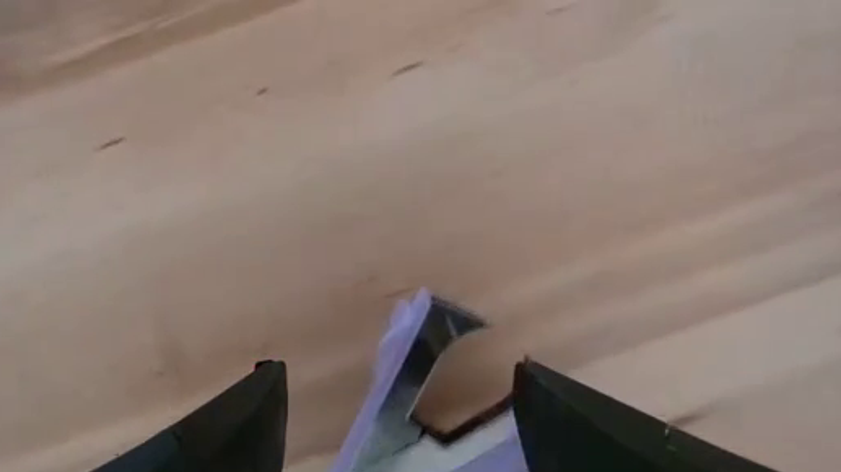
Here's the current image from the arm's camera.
Question: Along the approach vector, what's the offset from the TCP to the small lilac staple remover near (394, 427)? Use cm.
Answer: 1.3 centimetres

Question: Along the gripper's own up/down axis, how far is the small lilac staple remover near (394, 427) from the gripper's pointing line? Use cm.
Answer: Down: 1.8 centimetres

Question: What's the lateral misalignment of the small lilac staple remover near (394, 427) relative to the jaws? Use cm.
Answer: Left: 0.1 centimetres

